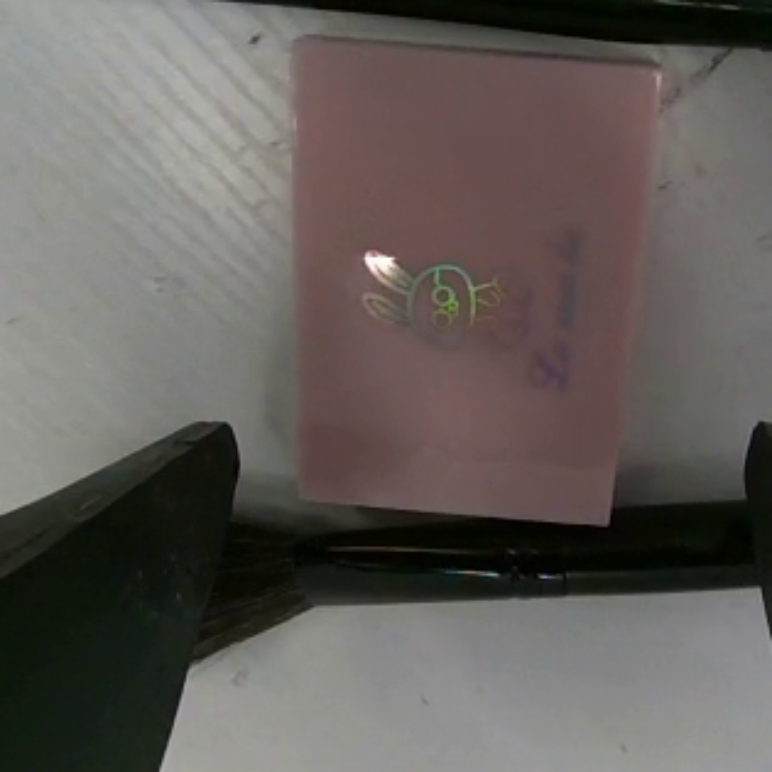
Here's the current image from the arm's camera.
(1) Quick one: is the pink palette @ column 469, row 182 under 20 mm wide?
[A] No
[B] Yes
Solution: [A]
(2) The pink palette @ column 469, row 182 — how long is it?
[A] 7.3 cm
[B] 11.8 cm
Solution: [A]
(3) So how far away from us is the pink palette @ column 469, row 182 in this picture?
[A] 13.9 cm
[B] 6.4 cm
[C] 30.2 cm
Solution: [A]
